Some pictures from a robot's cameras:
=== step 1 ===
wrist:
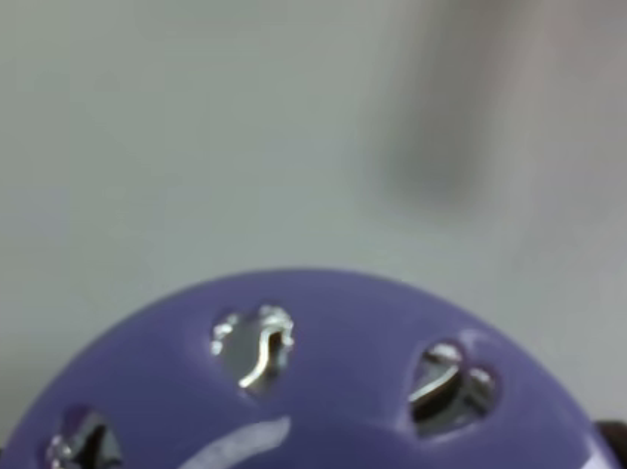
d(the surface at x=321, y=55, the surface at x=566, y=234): 6.0cm
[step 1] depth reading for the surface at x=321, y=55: 18.5cm
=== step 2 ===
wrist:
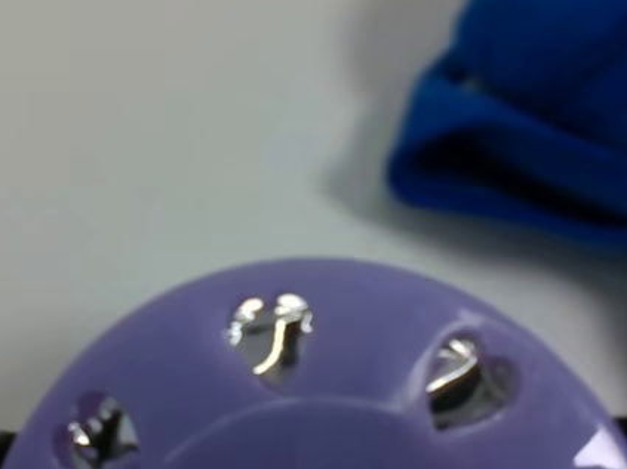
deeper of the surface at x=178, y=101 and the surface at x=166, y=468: The surface at x=178, y=101
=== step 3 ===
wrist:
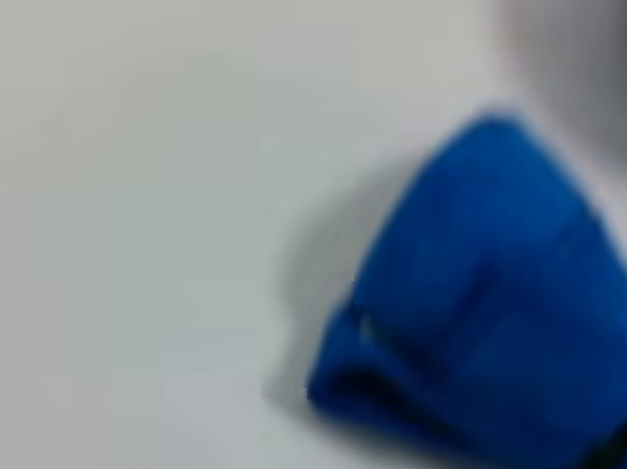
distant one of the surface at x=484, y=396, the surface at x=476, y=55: The surface at x=476, y=55
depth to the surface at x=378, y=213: 23.5cm
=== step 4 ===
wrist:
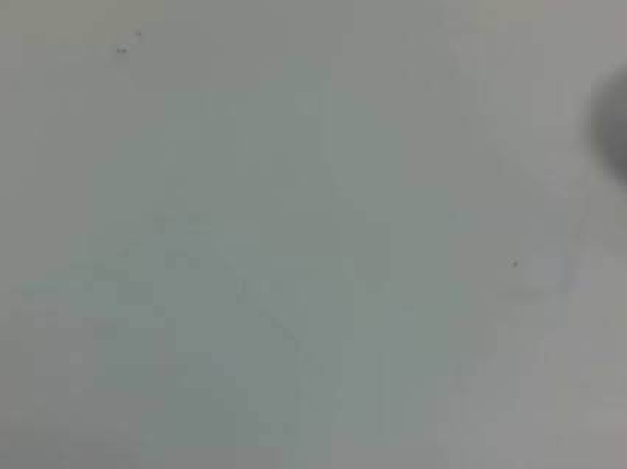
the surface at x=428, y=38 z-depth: 45.2cm
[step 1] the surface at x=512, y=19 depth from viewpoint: 18.6cm
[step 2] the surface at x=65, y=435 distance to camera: 8.3cm
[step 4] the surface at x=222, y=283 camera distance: 38.7cm
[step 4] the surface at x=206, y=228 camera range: 40.2cm
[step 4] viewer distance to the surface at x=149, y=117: 43.6cm
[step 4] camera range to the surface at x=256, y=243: 39.7cm
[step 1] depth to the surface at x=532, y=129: 18.1cm
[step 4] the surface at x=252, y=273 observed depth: 38.9cm
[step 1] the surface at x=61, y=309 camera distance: 17.5cm
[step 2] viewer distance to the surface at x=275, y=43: 17.6cm
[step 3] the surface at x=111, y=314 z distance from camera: 22.3cm
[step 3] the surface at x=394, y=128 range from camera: 24.1cm
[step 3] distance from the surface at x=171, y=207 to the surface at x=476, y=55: 9.2cm
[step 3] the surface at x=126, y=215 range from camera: 23.0cm
